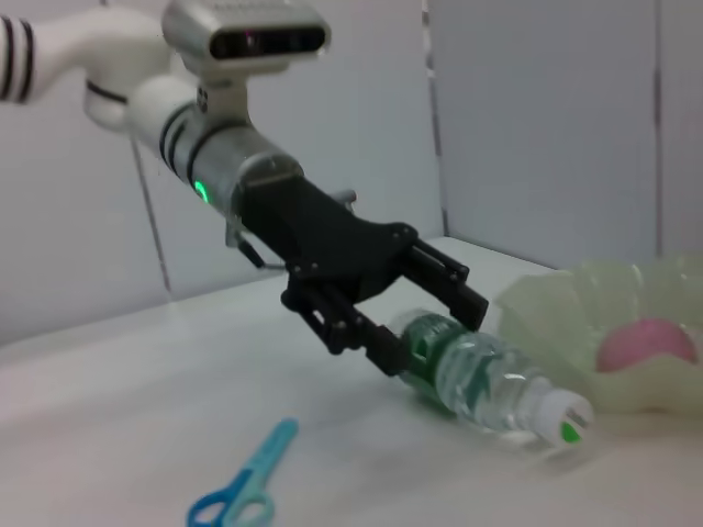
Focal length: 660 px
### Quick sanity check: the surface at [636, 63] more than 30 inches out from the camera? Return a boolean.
false

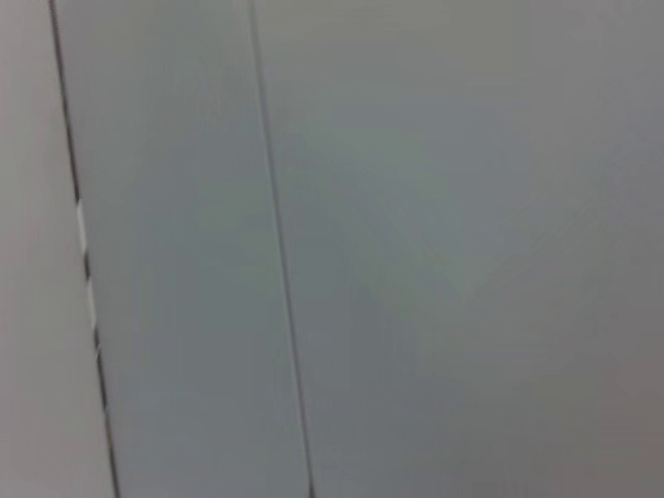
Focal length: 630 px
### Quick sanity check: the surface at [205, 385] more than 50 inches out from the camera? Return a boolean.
false

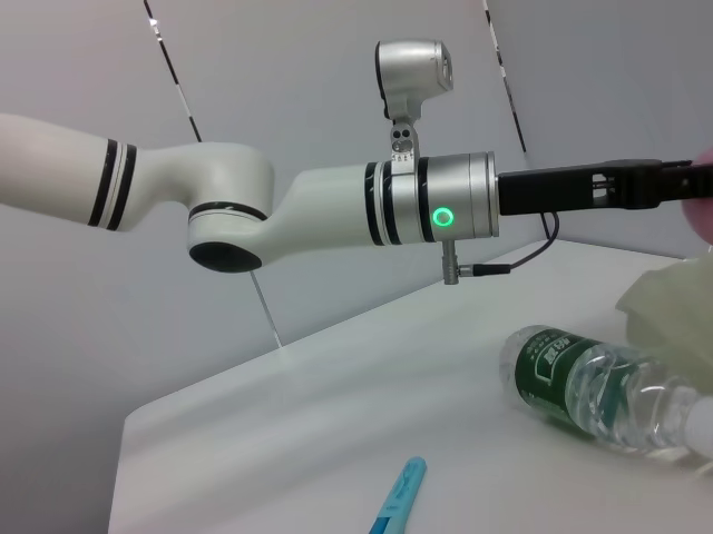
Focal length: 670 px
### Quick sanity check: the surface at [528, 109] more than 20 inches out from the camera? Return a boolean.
true

